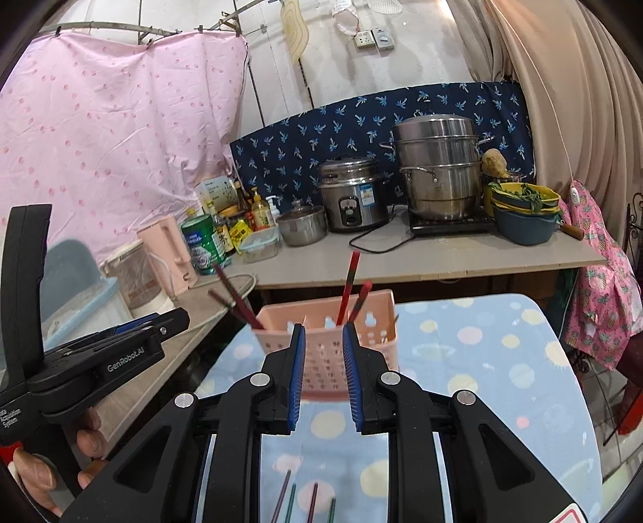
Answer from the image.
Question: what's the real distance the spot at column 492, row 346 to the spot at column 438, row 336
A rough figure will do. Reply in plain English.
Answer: Straight-line distance, the spot at column 492, row 346 to the spot at column 438, row 336: 10 cm.

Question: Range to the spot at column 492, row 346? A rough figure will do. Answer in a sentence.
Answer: The spot at column 492, row 346 lies at roughly 34 cm from the camera.

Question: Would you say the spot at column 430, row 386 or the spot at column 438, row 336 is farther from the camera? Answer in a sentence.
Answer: Of the spot at column 430, row 386 and the spot at column 438, row 336, the more distant from the viewpoint is the spot at column 438, row 336.

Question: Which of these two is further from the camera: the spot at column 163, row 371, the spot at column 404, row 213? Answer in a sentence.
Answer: Of the spot at column 163, row 371 and the spot at column 404, row 213, the one sitting further away is the spot at column 404, row 213.

